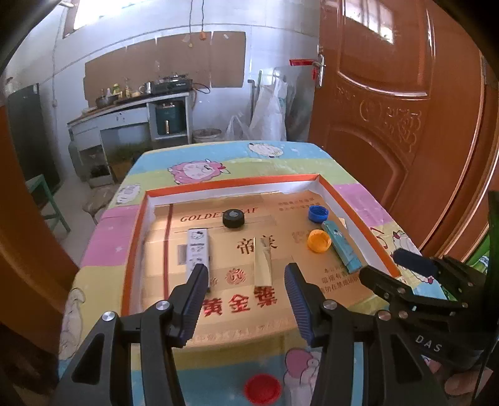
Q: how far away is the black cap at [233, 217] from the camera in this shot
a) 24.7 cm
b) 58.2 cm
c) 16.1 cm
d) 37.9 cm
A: a) 24.7 cm
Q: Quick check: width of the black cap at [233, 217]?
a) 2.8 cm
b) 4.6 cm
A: a) 2.8 cm
